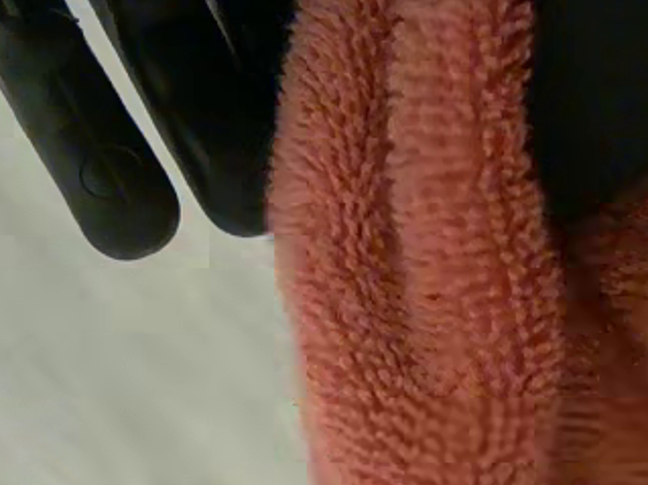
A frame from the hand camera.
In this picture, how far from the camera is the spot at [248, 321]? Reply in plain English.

The camera depth at the spot at [248, 321] is 59.4 centimetres.

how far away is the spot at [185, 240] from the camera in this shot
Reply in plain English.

From the viewpoint of this photo, the spot at [185, 240] is 58.7 centimetres away.

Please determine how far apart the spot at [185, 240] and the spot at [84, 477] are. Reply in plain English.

The spot at [185, 240] and the spot at [84, 477] sit about 17.7 centimetres from each other.

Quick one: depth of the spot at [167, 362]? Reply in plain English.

The spot at [167, 362] lies at roughly 56.1 centimetres from the camera.

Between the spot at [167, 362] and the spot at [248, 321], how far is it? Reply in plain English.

The straight-line distance between the spot at [248, 321] and the spot at [167, 362] is 6.8 centimetres.

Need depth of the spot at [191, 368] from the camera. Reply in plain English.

From the viewpoint of this photo, the spot at [191, 368] is 56.7 centimetres away.

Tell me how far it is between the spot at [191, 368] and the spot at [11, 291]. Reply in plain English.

distance from the spot at [191, 368] to the spot at [11, 291] is roughly 13.2 centimetres

